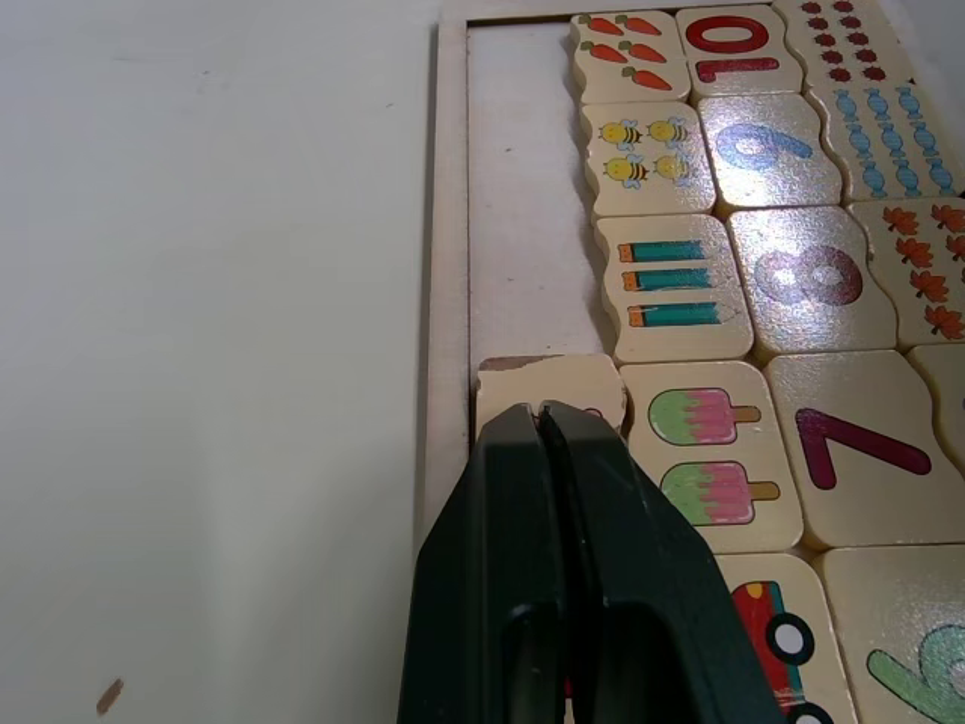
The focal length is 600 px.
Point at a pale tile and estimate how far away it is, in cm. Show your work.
Location: (551, 382)
Endpoints: (476, 396), (627, 393)
Span in the image = sqrt((627 - 476)^2 + (396 - 393)^2) = 151 px
True span: about 2.8 cm
Distance from the camera = focal length * true span / span in the image = 600 * 2.8 / 151 = 11.1 cm
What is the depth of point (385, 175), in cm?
14.7
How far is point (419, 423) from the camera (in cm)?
11.6
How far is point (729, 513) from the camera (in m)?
0.101
